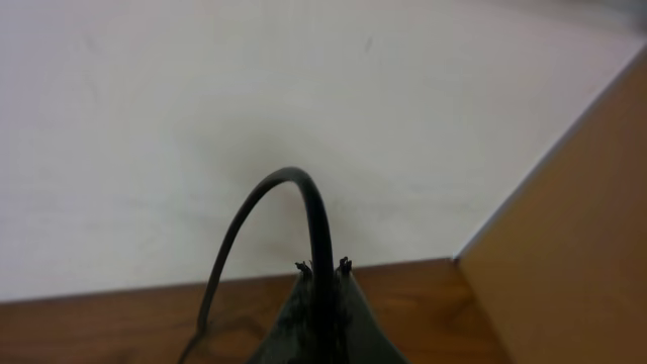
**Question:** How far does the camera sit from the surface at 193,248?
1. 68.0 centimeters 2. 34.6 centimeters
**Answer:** 2

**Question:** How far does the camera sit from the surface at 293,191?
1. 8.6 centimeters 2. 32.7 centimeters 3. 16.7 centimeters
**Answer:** 2

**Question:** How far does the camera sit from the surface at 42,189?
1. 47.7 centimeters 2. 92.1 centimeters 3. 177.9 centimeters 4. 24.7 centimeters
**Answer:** 4

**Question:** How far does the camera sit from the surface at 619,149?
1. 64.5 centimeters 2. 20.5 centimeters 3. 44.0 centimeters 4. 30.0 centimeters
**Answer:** 4

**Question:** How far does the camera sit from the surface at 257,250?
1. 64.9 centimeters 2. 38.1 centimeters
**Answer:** 2

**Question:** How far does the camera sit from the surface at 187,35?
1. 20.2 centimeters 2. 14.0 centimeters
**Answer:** 1

